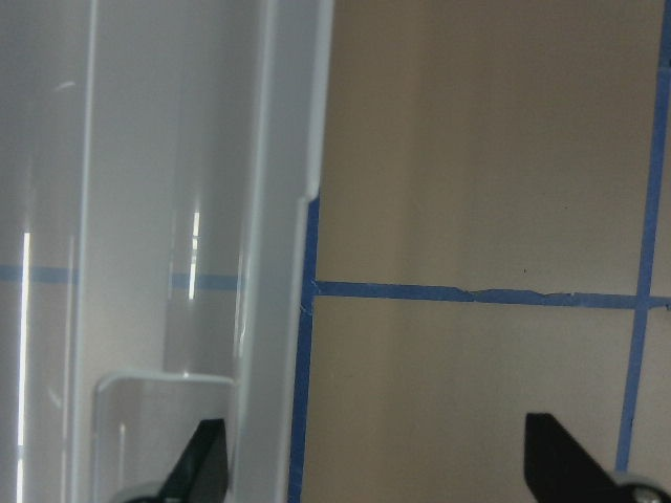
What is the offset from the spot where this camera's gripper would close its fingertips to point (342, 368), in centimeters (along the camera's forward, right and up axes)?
(17.3, -1.1, -2.3)

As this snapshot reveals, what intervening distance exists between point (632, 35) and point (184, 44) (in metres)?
0.295

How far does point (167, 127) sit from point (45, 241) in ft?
0.354

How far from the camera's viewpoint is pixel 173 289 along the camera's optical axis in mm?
320

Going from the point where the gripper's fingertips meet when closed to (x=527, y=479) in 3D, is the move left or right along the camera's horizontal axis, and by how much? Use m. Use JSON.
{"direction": "right", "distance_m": 0.045}

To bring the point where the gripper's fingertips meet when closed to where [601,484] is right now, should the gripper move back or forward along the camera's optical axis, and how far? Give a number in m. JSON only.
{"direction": "back", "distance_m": 0.050}

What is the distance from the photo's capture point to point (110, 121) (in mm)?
307

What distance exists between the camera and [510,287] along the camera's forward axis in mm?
335

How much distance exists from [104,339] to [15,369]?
0.062 meters

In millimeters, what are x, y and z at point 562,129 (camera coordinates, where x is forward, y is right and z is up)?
(326, 148, 80)

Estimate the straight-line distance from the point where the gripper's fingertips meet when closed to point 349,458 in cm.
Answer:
20.0

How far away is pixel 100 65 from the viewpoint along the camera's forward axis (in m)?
0.303

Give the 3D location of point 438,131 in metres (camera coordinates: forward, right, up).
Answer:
(0.321, 0.064, 0.077)

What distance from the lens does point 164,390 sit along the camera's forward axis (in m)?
0.325

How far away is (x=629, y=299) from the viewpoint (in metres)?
0.341

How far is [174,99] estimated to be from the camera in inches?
12.13

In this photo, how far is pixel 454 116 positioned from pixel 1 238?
304mm

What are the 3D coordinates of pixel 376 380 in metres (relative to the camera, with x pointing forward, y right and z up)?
(0.335, 0.024, -0.092)

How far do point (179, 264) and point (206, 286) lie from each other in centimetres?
2.2

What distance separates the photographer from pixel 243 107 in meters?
0.311

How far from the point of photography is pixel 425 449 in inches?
13.48

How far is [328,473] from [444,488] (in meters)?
0.084
